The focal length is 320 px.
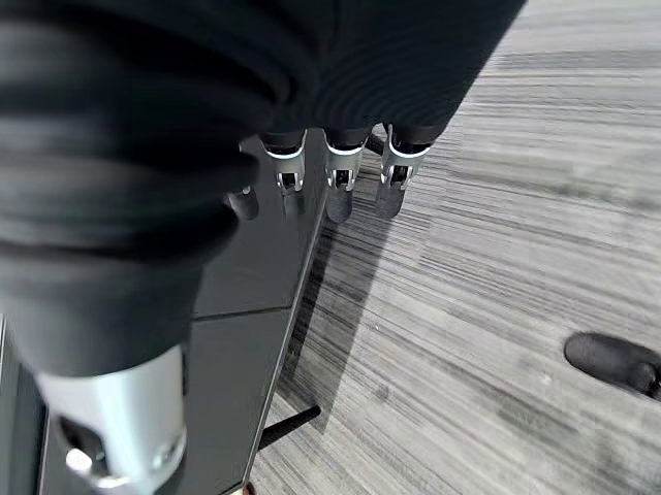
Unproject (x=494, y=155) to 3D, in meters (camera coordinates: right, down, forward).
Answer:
(0.337, -0.202, 0.606)

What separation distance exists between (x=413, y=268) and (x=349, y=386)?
33.5 centimetres

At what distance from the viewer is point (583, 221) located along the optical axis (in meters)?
0.520

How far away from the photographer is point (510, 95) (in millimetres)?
593

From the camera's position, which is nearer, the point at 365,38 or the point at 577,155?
the point at 365,38

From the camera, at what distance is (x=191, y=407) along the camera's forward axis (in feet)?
1.649

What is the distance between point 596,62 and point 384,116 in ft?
2.213

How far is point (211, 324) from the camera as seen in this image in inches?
18.30

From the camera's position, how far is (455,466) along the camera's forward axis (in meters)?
0.632

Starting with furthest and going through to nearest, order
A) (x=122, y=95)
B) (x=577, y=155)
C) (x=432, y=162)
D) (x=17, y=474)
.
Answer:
(x=432, y=162) → (x=577, y=155) → (x=17, y=474) → (x=122, y=95)

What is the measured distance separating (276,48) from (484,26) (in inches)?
1.62

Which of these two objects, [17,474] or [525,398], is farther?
[525,398]

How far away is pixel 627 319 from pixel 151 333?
65.5 centimetres

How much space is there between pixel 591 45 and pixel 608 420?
59.4cm

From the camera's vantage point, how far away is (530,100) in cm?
57.2

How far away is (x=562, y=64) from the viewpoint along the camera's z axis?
54.4 centimetres

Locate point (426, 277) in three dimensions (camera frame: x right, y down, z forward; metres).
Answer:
(0.236, 0.031, 0.682)

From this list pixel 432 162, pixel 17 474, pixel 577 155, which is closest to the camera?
pixel 17 474

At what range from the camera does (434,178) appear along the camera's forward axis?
67.8cm

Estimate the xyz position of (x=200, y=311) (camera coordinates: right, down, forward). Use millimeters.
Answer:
(-154, 66, 444)

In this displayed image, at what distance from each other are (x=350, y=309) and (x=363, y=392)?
0.197 metres

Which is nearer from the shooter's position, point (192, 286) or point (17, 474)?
point (192, 286)

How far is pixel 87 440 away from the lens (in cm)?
6.2
